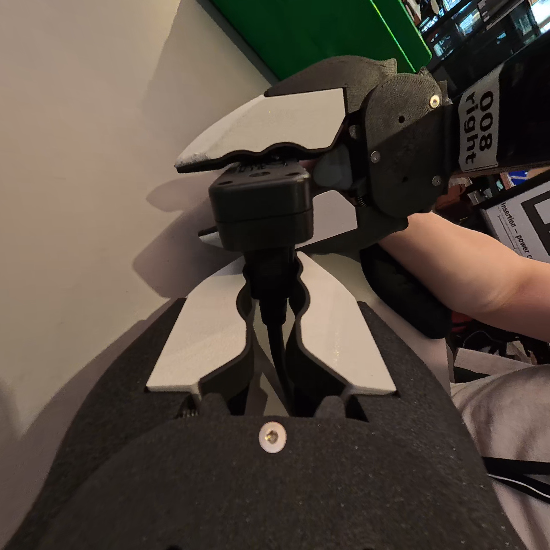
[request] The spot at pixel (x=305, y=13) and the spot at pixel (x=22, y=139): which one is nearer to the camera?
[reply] the spot at pixel (x=22, y=139)
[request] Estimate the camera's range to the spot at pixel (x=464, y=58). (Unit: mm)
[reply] ~1444 millimetres
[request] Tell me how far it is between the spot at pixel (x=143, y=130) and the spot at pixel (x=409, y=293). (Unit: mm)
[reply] ~298 millimetres
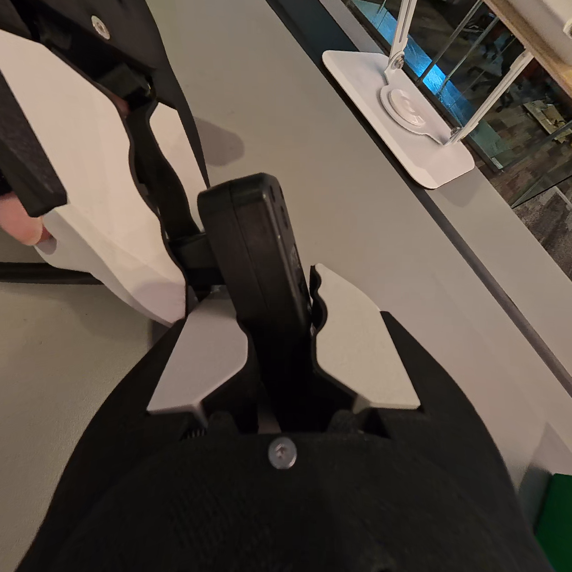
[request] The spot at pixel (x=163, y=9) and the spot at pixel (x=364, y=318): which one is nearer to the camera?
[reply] the spot at pixel (x=364, y=318)
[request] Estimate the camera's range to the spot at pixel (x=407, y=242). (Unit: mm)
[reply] ~236 millimetres
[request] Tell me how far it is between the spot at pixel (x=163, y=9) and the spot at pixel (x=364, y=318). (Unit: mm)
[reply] ~342 millimetres
